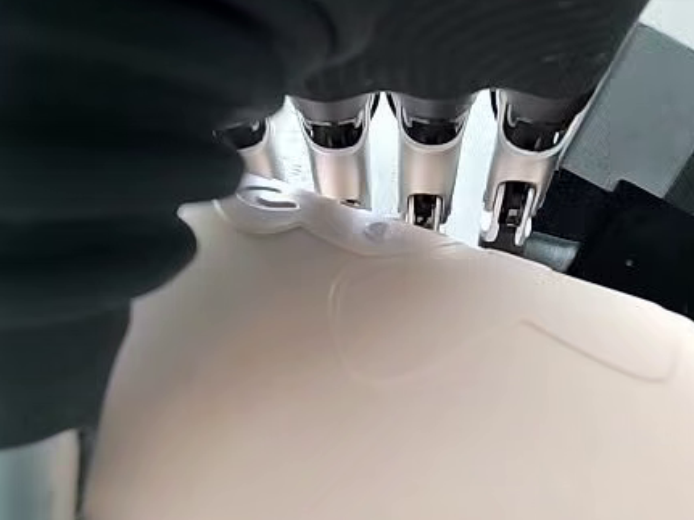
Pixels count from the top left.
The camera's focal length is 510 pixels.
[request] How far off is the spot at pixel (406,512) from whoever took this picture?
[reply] 0.09 m
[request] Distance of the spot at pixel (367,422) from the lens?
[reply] 0.09 m
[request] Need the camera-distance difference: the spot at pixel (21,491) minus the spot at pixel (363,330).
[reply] -0.03 m
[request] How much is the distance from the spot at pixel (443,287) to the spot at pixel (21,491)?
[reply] 0.08 m
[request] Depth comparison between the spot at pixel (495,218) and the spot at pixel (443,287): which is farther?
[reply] the spot at pixel (495,218)
